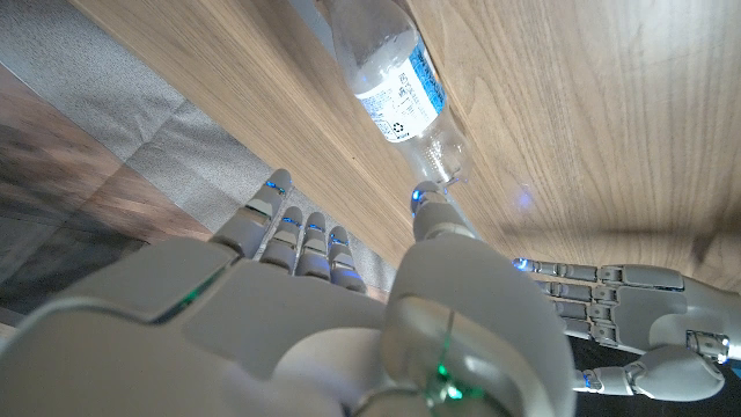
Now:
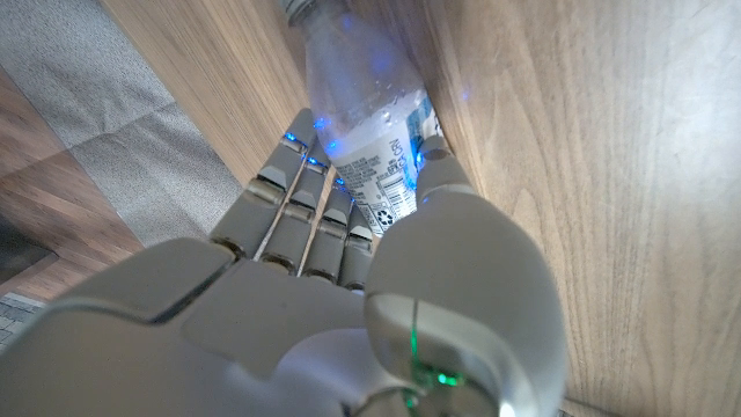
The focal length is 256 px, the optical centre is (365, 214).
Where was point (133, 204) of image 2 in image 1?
[184, 194]
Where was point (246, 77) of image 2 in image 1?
[249, 57]
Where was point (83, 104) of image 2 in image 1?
[122, 123]
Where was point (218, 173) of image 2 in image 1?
[237, 153]
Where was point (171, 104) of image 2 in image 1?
[183, 104]
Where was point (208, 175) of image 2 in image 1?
[230, 157]
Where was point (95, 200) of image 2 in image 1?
[157, 198]
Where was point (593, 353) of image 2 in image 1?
[557, 190]
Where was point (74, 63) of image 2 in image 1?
[103, 90]
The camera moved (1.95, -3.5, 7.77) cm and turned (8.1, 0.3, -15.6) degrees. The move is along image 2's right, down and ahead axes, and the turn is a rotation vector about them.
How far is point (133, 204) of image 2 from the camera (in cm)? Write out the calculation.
Same point in image 1: (184, 194)
Lens distortion: small
With the camera's turn undone = (184, 194) rotated by (-8.1, -0.3, 15.6) degrees = (192, 182)
Disparity in x = 192 - 133 = 59 px
Pixels from centre = 192 - 365 = -173 px
Depth = (focal length * move right - pixels from centre * move ahead) / disparity = (256 * 1.95 - (-173) * 7.77) / 59 = (499.2 - (-1344.21)) / 59 = 1843.41 / 59 = 31.2 cm
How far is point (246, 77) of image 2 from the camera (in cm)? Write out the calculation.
Same point in image 1: (249, 57)
Lens distortion: small, but non-square pixels can throw off triangulation
Depth by eye ≈ 23.3 cm
